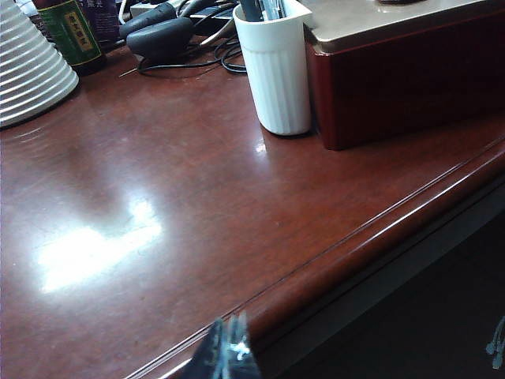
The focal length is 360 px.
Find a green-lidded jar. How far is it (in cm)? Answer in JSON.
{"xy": [61, 16], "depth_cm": 52.4}
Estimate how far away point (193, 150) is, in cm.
34.9
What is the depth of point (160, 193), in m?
0.307
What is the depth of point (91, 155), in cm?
38.5
